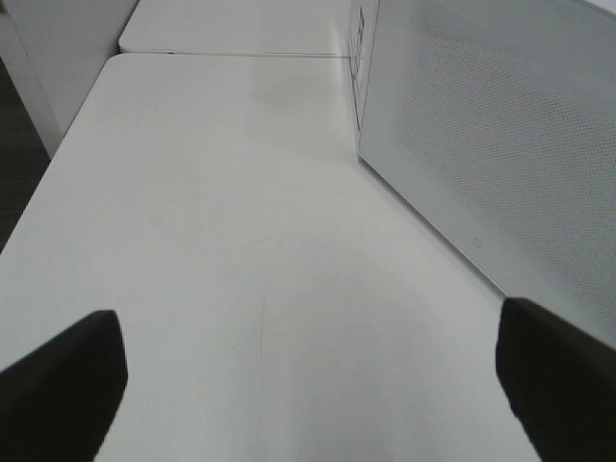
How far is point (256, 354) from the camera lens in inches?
14.93

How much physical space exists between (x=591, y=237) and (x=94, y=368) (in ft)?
1.062

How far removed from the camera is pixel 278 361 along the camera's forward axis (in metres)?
0.375

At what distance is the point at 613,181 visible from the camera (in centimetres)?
29.6

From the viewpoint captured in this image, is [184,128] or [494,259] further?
[184,128]

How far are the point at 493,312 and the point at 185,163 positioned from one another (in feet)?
1.146

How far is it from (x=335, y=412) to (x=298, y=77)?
0.452 meters

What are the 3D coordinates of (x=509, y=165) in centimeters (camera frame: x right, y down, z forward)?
(15.3, -3.4, 36.0)

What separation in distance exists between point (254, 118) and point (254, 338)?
0.298 meters

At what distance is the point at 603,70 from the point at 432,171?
17.8cm

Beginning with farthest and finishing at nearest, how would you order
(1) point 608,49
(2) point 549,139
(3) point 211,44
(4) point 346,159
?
(3) point 211,44 → (4) point 346,159 → (2) point 549,139 → (1) point 608,49

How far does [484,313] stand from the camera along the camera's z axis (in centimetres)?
41.0

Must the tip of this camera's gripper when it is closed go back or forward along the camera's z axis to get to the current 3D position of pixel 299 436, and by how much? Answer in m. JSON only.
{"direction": "forward", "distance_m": 0.217}

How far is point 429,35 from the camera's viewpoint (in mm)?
378

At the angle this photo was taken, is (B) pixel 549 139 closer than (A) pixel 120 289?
Yes

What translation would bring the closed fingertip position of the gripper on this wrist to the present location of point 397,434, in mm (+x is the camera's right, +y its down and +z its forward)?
(65, 128, 220)

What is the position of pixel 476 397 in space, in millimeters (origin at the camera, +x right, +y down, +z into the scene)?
(128, 141, 361)

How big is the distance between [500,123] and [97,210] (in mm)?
382

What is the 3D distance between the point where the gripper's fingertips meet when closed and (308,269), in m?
0.317

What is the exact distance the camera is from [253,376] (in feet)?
1.204

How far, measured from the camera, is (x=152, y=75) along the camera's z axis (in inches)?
25.63

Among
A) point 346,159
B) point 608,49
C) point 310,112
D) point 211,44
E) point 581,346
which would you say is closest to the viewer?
point 581,346

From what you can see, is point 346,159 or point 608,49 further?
point 346,159

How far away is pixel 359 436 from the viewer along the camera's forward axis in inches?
13.33

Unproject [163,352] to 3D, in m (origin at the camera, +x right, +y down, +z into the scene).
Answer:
(-0.113, 0.113, 0.379)

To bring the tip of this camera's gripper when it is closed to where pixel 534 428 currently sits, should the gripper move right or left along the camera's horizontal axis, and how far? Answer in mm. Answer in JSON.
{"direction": "right", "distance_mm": 50}

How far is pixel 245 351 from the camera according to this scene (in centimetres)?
38.0
